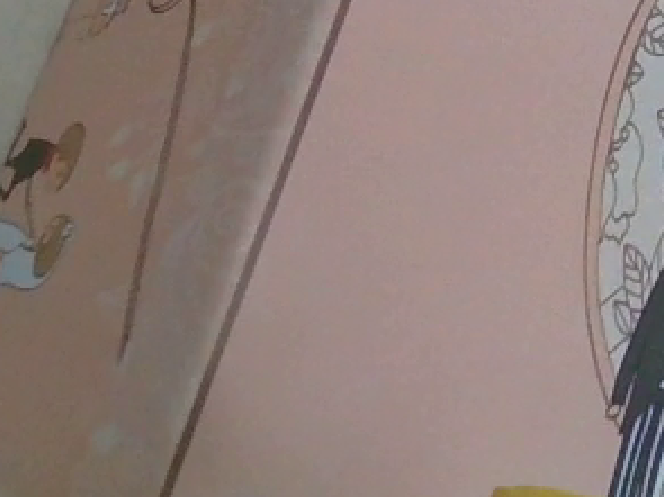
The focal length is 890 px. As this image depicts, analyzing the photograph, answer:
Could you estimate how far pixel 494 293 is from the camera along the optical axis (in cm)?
13.9

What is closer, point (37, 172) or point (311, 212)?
point (311, 212)

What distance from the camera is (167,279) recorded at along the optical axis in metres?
0.111

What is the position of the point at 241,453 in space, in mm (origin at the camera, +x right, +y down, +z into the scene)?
(-11, 25, 107)

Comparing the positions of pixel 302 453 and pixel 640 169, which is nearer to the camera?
pixel 302 453

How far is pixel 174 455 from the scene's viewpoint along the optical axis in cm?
10.1

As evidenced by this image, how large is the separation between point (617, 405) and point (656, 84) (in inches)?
2.28

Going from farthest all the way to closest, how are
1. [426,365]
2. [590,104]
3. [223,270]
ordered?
[590,104]
[426,365]
[223,270]

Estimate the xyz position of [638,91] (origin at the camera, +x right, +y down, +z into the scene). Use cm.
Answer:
(5.3, -2.8, 16.1)

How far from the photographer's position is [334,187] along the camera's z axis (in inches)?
4.51

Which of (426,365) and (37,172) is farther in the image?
(37,172)

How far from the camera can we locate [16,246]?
0.485 ft

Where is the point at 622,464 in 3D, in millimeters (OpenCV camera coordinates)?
(52, 39, 168)

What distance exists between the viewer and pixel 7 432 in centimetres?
12.4

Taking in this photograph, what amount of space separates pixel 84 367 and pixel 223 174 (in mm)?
33

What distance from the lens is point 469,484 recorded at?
0.138 meters

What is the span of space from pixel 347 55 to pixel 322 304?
3.2cm

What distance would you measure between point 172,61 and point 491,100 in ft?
0.159

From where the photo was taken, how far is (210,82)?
0.399ft

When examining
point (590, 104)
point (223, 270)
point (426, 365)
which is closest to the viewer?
point (223, 270)

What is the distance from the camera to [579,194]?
0.499 feet

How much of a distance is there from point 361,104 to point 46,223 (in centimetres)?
5.9

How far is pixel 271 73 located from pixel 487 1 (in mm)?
39
